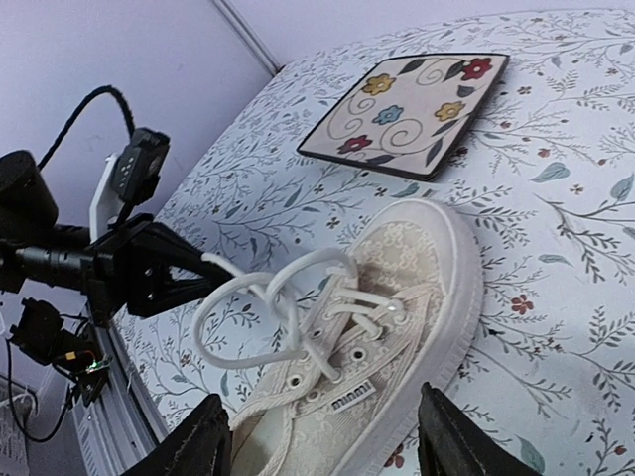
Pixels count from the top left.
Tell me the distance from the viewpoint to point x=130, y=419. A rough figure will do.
about 32 centimetres
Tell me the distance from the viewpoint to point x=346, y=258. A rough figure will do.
about 21 centimetres
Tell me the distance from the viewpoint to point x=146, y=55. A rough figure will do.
about 61 centimetres
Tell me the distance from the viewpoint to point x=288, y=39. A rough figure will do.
about 73 centimetres
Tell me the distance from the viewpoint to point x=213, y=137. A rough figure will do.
about 78 centimetres
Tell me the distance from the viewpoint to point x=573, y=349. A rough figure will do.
about 15 centimetres
